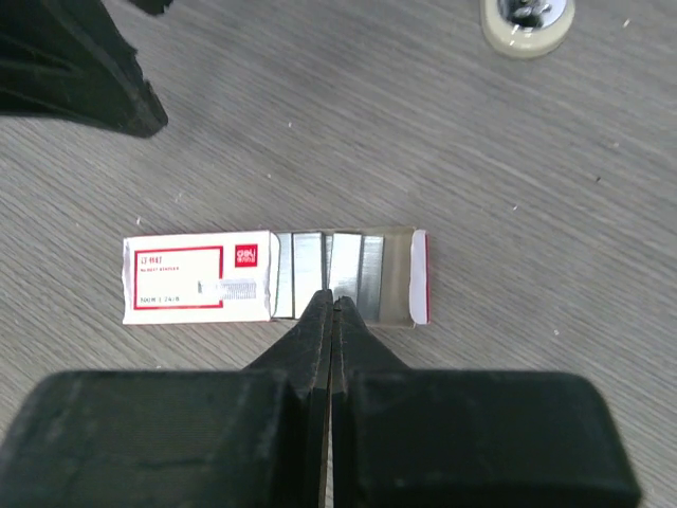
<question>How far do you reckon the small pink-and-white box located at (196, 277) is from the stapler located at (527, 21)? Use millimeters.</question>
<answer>177 mm</answer>
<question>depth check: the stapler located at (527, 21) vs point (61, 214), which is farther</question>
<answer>Looks like point (61, 214).</answer>
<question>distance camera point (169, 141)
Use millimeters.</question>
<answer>Depth: 199 mm.</answer>
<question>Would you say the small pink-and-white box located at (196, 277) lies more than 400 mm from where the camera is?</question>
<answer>no</answer>
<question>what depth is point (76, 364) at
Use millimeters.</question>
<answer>Approximately 193 mm.</answer>
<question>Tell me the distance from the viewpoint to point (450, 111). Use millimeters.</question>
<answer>It's roughly 182 mm from the lens.</answer>
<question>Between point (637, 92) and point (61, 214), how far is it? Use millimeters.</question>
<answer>Close to 268 mm.</answer>
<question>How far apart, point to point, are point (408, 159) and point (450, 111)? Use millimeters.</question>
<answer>About 28 mm, straight-line.</answer>
